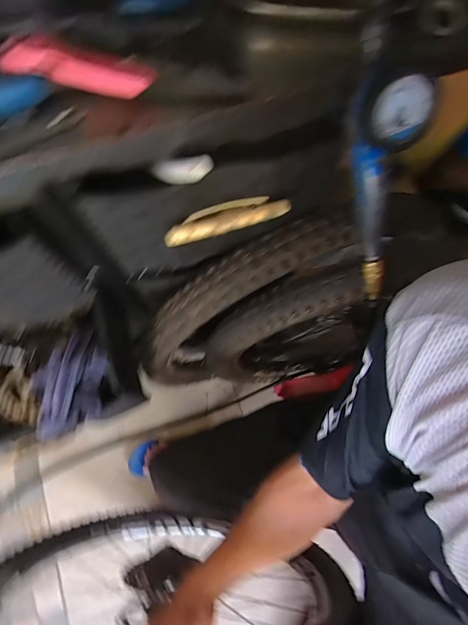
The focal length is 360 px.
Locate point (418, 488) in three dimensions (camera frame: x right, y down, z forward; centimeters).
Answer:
(14.2, 13.5, 27.6)

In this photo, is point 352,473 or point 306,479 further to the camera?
point 306,479

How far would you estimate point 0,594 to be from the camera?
60.1 cm

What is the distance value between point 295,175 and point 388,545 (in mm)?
493

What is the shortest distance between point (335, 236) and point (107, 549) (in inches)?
32.09

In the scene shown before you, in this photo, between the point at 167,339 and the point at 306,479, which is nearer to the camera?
the point at 306,479

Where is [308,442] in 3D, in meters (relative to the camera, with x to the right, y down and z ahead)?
(0.084, 0.147, 0.408)

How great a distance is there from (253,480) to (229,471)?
0.127 feet

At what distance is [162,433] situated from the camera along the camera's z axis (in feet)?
3.370

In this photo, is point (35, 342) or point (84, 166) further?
point (35, 342)

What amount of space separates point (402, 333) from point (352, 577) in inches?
24.65

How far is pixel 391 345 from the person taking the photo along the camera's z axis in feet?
0.895

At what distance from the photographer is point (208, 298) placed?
51.4 cm

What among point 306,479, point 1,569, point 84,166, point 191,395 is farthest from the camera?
point 191,395

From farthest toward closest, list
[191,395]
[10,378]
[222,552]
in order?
[191,395] → [10,378] → [222,552]

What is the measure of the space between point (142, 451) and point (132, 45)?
935mm

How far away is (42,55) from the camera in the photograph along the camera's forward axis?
0.979 ft

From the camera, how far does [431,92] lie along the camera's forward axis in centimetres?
28.1

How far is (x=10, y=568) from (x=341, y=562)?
0.627 m

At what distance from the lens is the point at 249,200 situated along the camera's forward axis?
412 millimetres

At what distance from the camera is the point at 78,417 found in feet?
1.611

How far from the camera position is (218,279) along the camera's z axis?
50.3 cm

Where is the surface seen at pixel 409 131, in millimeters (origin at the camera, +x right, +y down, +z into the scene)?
(144, -148, 294)
